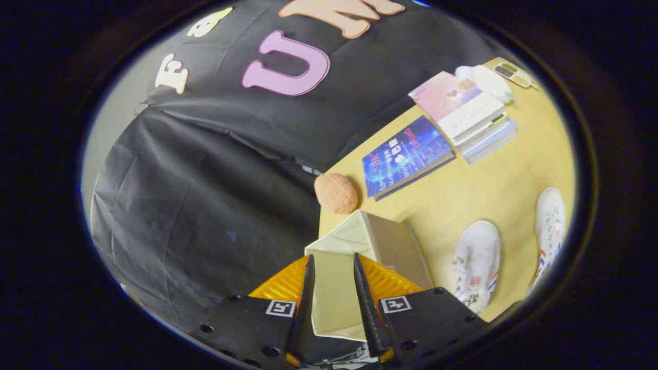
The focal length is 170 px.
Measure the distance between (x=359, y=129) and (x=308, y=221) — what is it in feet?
1.732

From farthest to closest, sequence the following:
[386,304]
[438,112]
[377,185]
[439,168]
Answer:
1. [377,185]
2. [439,168]
3. [438,112]
4. [386,304]

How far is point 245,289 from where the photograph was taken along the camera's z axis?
48.4cm

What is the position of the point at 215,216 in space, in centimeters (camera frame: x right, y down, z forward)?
(-47.4, 11.4, 55.1)

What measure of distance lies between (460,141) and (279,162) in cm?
77.3

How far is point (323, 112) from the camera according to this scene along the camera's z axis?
0.610 metres

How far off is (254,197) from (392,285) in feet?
2.304

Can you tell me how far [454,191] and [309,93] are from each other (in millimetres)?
598

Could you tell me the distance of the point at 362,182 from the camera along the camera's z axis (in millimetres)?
544

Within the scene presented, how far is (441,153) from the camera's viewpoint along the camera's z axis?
298 millimetres

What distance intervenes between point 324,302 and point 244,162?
2.339ft

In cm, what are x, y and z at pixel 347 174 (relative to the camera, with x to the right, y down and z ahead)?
(5.5, -7.5, 63.3)

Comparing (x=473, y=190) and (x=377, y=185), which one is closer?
(x=473, y=190)

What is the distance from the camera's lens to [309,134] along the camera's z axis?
0.707 metres

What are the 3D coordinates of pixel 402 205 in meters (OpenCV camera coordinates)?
(0.168, 0.039, 0.385)

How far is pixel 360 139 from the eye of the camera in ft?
2.344

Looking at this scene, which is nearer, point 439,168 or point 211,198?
point 439,168

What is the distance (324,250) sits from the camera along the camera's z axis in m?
0.365

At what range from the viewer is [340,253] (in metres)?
0.385

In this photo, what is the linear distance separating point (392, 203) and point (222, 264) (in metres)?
0.650

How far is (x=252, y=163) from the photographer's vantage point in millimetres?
716

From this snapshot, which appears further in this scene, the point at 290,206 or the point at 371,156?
the point at 290,206

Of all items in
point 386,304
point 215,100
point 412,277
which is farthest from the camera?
point 215,100
